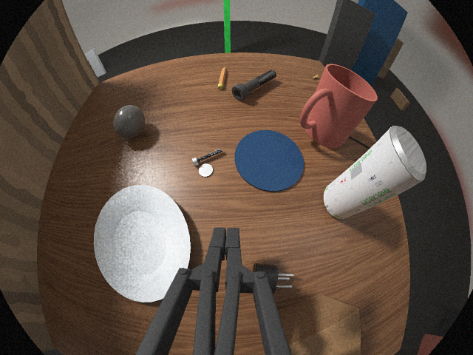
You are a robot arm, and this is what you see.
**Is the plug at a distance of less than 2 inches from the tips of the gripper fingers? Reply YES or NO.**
NO.

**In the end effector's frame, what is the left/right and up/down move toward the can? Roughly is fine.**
Right by 5 inches, up by 2 inches.

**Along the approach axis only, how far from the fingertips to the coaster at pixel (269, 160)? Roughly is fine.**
About 4 inches.

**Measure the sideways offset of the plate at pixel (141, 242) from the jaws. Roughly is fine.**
Left by 4 inches.

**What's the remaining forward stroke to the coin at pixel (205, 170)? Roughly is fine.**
About 4 inches.

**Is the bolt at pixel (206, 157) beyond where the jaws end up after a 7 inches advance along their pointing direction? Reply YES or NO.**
NO.

